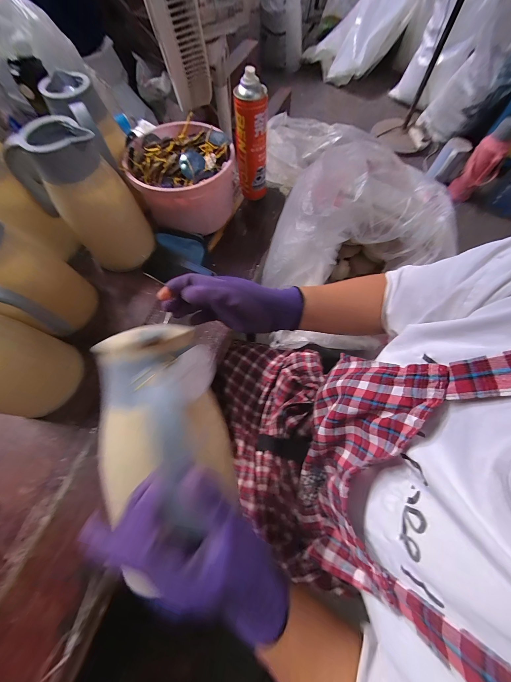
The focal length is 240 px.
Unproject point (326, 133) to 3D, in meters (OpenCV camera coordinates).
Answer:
(0.348, -1.015, 1.193)

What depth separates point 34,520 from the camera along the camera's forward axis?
367 millimetres

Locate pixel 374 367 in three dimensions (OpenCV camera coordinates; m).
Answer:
(0.128, 0.029, 0.263)

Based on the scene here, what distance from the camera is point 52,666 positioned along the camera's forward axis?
0.992 feet

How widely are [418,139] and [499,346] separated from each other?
7.080 ft

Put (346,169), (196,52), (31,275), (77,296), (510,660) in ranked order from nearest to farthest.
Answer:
(510,660) → (31,275) → (77,296) → (346,169) → (196,52)

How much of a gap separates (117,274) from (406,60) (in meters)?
2.553

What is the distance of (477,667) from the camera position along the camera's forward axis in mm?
136

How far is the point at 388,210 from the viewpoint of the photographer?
54.6 cm

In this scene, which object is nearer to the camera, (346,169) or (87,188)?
(87,188)

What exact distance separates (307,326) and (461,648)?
0.288 metres

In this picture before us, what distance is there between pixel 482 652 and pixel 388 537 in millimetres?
65

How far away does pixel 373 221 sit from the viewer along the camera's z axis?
21.25 inches

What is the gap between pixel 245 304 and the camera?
283 millimetres

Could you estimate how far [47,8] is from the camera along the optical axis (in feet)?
5.054

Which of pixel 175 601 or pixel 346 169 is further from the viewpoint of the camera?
pixel 346 169

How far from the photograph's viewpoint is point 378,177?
576 mm

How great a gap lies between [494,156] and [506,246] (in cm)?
172.4

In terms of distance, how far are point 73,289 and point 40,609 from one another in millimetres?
475

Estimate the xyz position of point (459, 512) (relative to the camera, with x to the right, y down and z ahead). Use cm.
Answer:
(13.6, 11.5, 16.2)

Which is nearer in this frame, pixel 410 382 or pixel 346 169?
pixel 410 382

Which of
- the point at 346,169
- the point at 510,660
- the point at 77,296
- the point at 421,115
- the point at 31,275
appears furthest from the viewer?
the point at 421,115

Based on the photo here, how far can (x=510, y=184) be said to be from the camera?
4.501 feet
